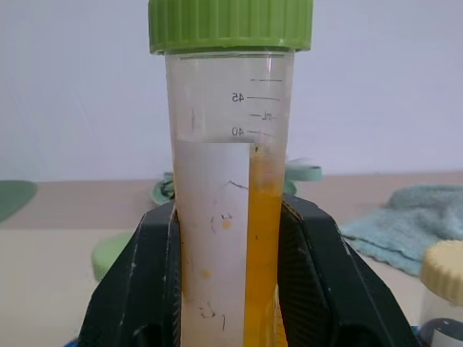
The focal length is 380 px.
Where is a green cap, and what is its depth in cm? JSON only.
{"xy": [234, 10], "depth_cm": 6.4}
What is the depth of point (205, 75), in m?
0.071
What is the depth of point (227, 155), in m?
0.074
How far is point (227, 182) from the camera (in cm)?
7.5
